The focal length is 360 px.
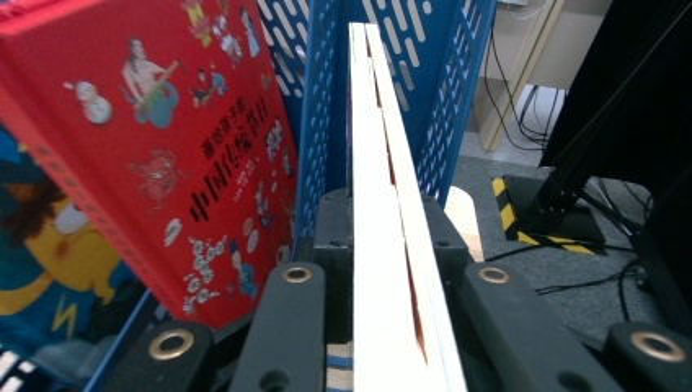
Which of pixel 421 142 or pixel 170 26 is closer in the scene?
pixel 170 26

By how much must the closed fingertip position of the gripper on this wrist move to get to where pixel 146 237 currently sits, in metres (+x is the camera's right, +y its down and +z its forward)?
(-0.086, 0.010, 0.024)

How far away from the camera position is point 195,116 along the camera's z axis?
166 mm

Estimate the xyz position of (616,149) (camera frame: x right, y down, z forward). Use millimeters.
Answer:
(868, -149, 1125)

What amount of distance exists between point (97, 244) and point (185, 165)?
0.363 ft

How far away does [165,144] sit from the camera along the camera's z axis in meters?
0.147

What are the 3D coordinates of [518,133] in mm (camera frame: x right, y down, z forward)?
(789, -286, 1607)

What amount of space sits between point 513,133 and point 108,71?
1710mm

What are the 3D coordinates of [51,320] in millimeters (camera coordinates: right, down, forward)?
(-163, 70, 196)

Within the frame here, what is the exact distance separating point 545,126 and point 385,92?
1.720 meters

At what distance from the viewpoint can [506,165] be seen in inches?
59.56

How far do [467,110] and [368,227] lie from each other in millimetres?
126

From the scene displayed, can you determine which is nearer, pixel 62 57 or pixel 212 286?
pixel 62 57

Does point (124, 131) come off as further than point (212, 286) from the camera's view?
No

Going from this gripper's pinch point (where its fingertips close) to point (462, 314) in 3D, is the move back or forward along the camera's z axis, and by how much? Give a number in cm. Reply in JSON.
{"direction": "back", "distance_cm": 3.8}

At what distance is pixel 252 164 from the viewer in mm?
226

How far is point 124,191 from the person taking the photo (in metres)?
0.126

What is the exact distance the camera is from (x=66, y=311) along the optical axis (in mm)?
203

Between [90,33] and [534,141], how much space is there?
1.791 m

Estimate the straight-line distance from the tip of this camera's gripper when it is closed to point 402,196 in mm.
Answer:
26

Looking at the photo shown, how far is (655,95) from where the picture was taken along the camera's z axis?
0.990m

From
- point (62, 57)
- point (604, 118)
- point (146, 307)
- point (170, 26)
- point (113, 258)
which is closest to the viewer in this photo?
point (62, 57)

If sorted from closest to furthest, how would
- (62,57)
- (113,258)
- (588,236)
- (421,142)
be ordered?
1. (62,57)
2. (113,258)
3. (421,142)
4. (588,236)

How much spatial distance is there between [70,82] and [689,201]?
136.9 centimetres

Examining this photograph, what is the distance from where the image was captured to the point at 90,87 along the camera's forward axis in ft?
0.369

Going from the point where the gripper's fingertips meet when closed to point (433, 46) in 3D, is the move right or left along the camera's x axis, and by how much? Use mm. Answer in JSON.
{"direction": "right", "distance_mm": 56}

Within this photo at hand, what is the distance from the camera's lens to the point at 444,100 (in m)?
0.241
